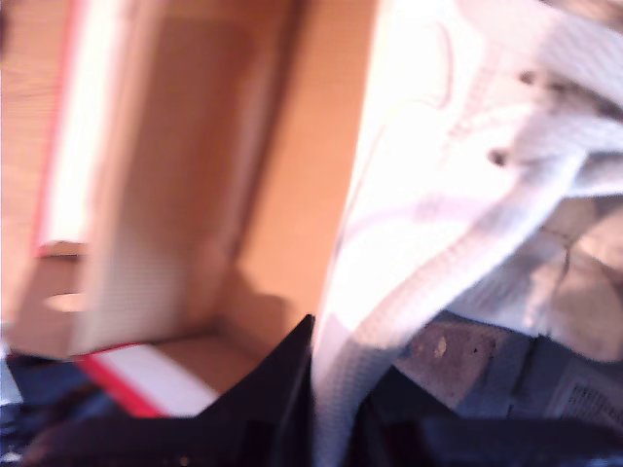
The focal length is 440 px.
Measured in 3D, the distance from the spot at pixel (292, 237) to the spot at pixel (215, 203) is 63 mm.
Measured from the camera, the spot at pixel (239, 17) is 297 mm away.
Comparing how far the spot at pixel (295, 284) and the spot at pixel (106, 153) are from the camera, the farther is the spot at pixel (295, 284).
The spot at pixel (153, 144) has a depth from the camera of 279 mm.
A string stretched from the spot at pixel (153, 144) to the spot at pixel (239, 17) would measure 104 mm.
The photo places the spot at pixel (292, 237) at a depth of 327 mm.
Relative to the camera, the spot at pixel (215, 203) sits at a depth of 331 mm.
